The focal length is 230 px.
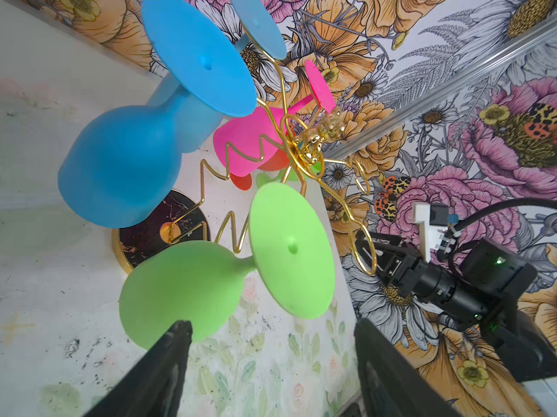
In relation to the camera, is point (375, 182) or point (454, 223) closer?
point (454, 223)

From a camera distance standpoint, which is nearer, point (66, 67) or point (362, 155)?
point (66, 67)

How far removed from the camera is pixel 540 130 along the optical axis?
0.624 m

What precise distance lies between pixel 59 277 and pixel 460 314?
0.560 meters

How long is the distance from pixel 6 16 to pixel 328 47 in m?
0.582

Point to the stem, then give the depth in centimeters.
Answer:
(246, 261), 16.1 centimeters

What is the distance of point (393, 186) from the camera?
843 millimetres

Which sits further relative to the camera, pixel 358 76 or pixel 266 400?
pixel 358 76

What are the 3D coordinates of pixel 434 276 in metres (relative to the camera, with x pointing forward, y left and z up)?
(0.378, -0.244, -0.099)

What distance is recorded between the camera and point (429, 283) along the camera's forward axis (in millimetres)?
376

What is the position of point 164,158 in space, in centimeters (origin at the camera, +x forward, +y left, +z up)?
(18.0, 8.9, 3.6)

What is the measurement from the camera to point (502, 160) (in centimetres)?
66.4

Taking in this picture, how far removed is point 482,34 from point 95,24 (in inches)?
35.87

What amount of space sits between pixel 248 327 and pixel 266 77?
551mm

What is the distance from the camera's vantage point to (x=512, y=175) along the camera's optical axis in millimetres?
649

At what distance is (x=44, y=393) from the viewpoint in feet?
0.804

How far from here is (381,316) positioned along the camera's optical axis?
0.815m

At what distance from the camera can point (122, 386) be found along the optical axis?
0.064 metres
